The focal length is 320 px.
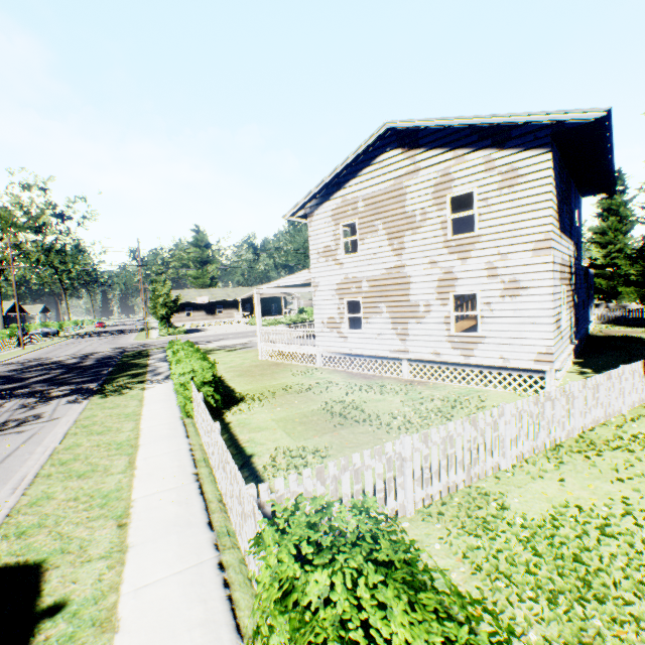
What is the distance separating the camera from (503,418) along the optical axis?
243 inches

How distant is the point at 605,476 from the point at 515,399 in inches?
174

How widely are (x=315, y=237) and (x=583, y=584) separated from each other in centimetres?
1479

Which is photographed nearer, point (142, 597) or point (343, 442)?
point (142, 597)

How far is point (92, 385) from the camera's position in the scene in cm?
1603

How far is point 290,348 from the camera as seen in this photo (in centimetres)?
1838

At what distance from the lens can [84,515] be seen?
18.1 ft

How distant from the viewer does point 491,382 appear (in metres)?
12.2

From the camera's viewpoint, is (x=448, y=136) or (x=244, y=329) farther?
(x=244, y=329)

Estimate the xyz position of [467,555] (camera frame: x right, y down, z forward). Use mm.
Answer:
(1906, 3075, 4250)

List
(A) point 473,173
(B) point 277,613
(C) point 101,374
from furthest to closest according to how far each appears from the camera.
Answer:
1. (C) point 101,374
2. (A) point 473,173
3. (B) point 277,613

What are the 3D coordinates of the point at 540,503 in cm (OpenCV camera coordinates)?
(356, 295, 527)

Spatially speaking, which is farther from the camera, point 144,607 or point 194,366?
point 194,366

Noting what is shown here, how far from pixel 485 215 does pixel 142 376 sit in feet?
56.8

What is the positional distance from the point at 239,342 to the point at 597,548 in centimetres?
2822

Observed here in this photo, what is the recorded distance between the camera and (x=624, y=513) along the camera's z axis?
4.84 m

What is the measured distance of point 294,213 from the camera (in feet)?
54.8

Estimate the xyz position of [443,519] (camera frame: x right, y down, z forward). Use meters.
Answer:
(1.89, 3.07, 5.03)

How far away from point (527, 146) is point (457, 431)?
9373 millimetres

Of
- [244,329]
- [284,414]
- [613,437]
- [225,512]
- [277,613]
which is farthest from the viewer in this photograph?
[244,329]

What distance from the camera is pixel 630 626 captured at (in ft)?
10.9

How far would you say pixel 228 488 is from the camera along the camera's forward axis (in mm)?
5180

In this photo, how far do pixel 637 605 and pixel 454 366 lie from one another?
8908 mm
